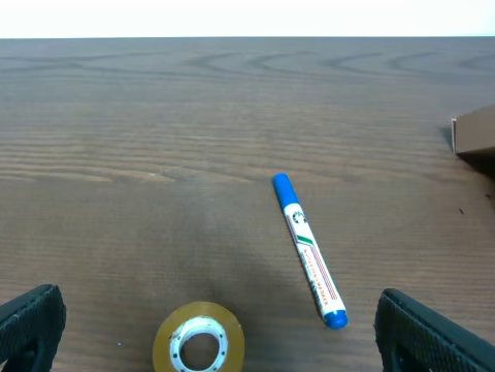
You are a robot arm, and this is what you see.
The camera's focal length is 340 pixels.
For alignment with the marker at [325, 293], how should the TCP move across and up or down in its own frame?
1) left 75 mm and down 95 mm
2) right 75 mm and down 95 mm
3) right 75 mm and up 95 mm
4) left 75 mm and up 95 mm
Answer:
2
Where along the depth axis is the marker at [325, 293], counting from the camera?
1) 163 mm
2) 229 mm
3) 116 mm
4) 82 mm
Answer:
2
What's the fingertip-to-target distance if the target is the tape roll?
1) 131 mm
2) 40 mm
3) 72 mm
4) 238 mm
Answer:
1
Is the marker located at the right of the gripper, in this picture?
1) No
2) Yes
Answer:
2
